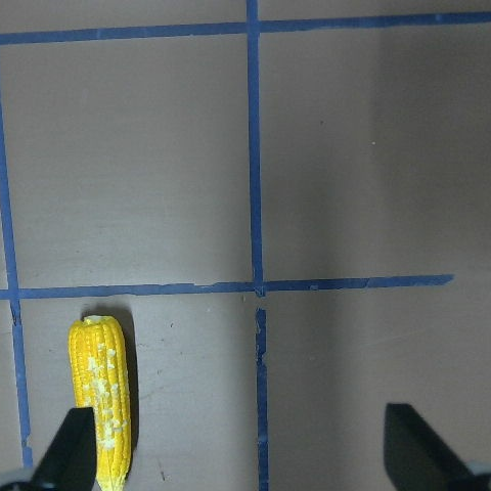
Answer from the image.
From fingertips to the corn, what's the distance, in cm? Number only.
27.6
